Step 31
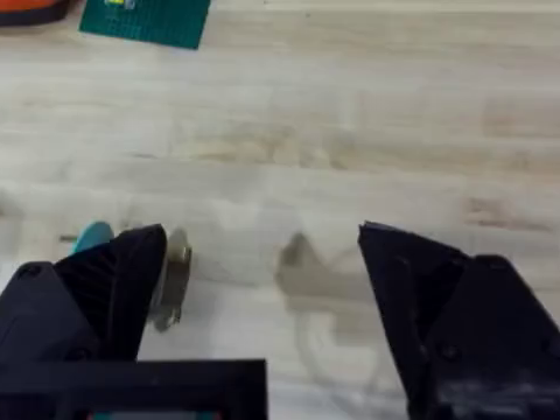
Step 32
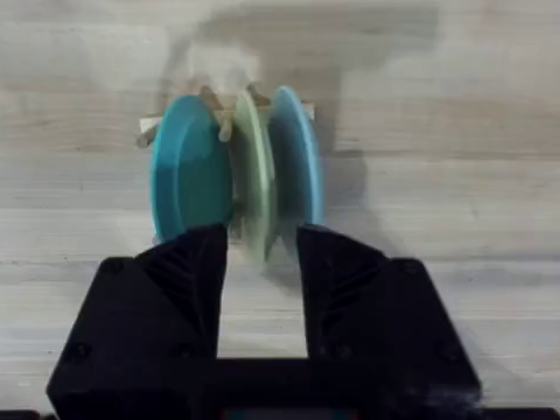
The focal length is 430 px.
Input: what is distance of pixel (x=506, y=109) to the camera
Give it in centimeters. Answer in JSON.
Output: {"estimate_cm": 33.3}
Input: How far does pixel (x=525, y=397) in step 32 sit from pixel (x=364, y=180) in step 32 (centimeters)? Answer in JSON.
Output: {"estimate_cm": 27.2}
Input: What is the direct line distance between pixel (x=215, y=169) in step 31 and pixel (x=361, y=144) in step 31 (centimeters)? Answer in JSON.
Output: {"estimate_cm": 16.1}
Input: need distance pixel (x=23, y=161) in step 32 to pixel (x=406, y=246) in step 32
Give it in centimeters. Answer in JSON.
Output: {"estimate_cm": 31.4}
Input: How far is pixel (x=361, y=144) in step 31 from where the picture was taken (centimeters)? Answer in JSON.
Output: {"estimate_cm": 45.6}
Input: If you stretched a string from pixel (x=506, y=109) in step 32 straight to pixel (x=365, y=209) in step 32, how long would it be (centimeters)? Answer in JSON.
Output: {"estimate_cm": 13.0}
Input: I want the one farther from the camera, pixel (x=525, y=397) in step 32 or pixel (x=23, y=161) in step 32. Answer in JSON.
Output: {"estimate": "pixel (x=525, y=397) in step 32"}
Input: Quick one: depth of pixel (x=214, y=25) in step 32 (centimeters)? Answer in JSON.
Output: {"estimate_cm": 29.9}
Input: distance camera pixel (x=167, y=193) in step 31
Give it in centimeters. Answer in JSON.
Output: {"estimate_cm": 48.0}
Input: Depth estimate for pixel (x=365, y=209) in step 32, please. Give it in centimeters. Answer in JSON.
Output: {"estimate_cm": 35.1}
